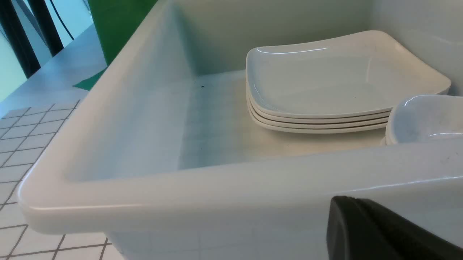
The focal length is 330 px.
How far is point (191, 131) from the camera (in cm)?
45.3
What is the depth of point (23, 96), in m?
0.659
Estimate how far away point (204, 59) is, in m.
0.604
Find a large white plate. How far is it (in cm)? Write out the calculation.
Position in the image: (346, 76)
Endpoints: (249, 90), (425, 64)
Size in the image = √((425 - 249)² + (90 - 64)²) = 178 px
Actual size ≈ 22.1 cm
Depth = focal length · actual size / size in the image = 330 · 22.1 / 178 = 41.0 cm
